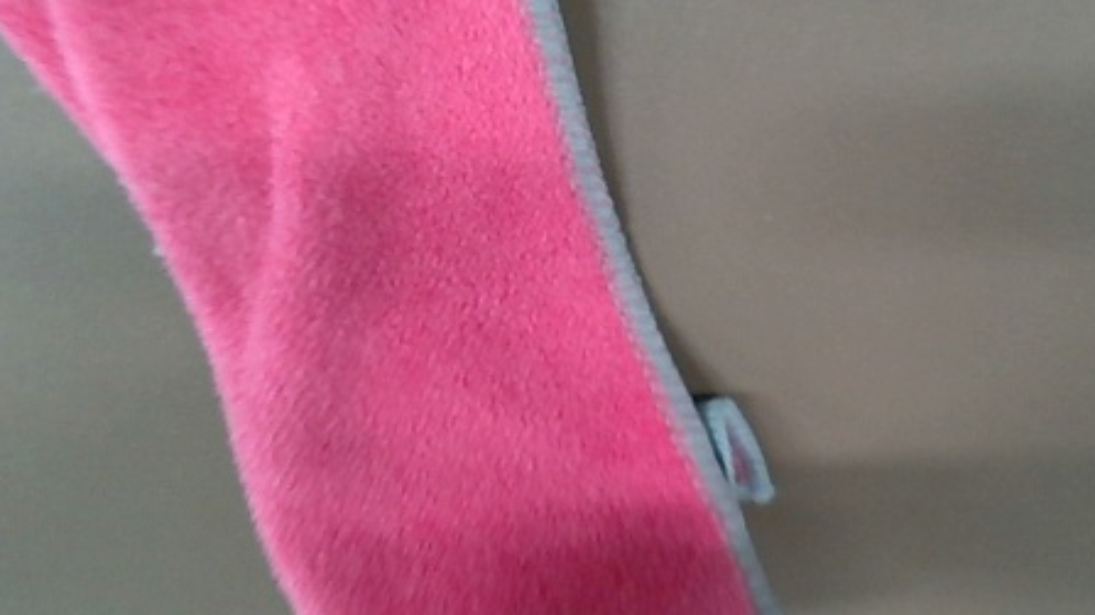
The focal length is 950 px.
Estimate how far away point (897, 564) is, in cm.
22.0
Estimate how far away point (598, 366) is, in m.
0.204
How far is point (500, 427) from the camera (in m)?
0.199
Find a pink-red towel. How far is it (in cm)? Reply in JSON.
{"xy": [287, 6], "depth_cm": 18.0}
